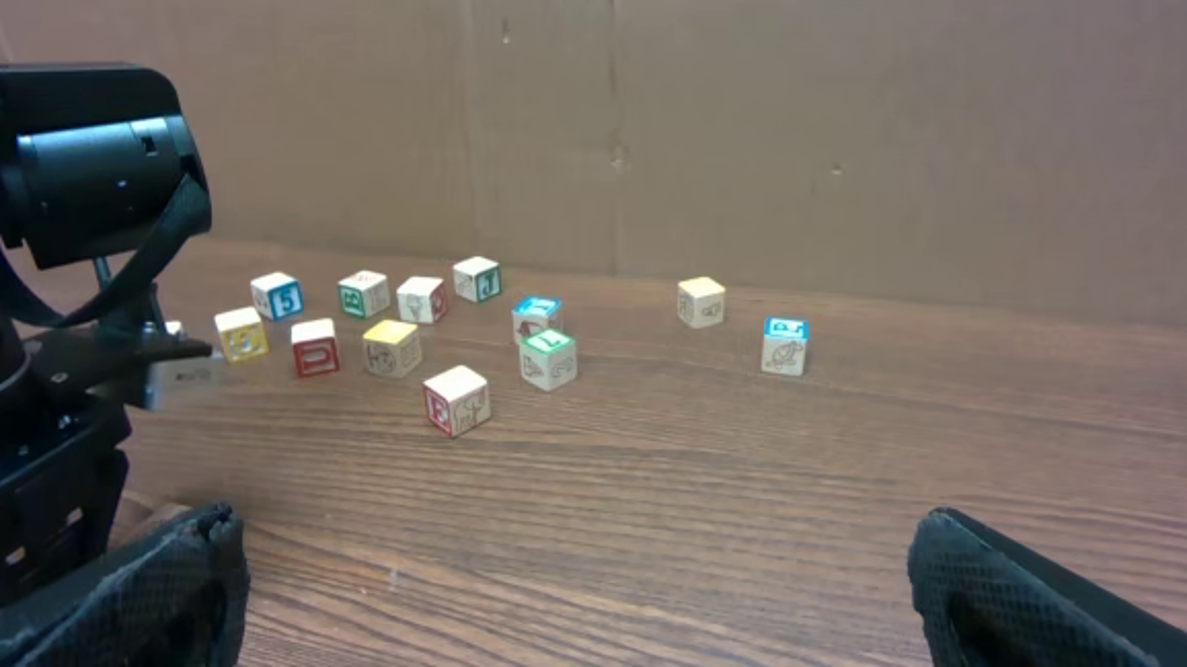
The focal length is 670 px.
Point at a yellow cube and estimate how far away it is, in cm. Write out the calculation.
Pixel: (391, 347)
Endpoints: (364, 348), (419, 348)
Span in the image = 419 − 364 = 55 px
Real span ≈ 3.9 cm
Depth = focal length × real span ÷ span in the image = 670 × 3.9 ÷ 55 = 47.5 cm
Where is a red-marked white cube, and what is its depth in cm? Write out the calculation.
Pixel: (315, 331)
Endpoints: (309, 323), (320, 373)
Span in the image = √((320 − 309)² + (373 − 323)²) = 51 px
Real span ≈ 3.8 cm
Depth = focal length × real span ÷ span in the image = 670 × 3.8 ÷ 51 = 49.9 cm
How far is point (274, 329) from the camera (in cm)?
56.1
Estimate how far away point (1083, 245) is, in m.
0.522
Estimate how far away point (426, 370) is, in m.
0.496
